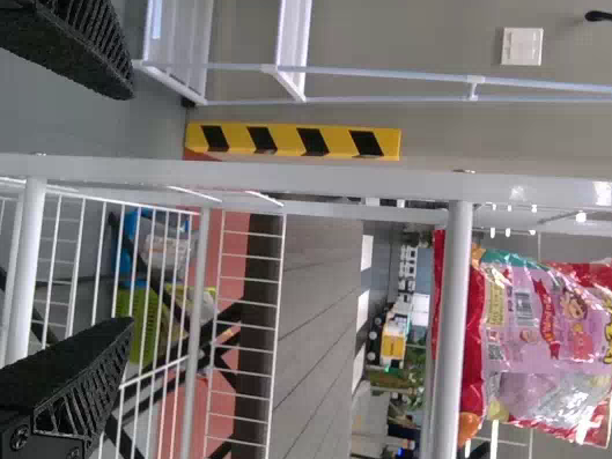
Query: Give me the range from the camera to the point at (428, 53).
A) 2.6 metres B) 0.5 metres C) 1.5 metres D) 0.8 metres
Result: C
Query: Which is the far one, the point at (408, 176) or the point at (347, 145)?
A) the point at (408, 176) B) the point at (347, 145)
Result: B
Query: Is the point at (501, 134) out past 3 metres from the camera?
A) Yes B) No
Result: B
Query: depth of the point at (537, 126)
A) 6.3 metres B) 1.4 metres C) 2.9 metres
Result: B
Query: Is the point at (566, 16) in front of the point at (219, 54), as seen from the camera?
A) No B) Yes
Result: B
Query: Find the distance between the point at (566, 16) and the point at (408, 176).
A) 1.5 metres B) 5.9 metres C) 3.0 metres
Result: A
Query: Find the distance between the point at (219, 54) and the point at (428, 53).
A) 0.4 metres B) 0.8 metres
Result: B
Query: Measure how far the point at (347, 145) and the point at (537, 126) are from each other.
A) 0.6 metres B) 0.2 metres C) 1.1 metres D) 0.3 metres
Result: A
